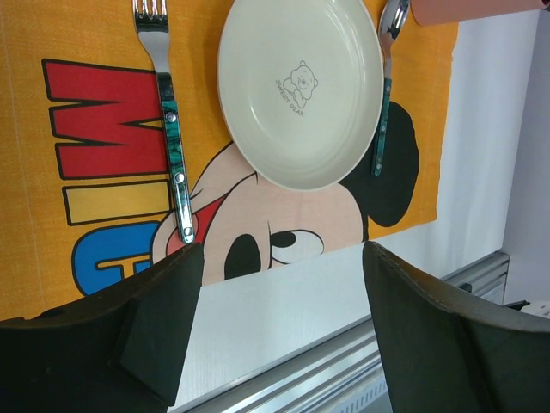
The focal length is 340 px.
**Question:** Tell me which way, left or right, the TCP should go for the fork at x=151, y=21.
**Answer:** left

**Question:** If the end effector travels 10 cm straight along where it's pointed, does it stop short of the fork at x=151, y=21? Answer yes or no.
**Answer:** yes

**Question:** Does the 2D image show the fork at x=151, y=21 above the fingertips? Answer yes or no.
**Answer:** yes

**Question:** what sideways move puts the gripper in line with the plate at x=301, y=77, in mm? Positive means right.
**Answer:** +18

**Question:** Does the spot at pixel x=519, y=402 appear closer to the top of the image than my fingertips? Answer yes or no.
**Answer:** no

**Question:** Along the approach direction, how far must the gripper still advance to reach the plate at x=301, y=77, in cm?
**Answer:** 22.2

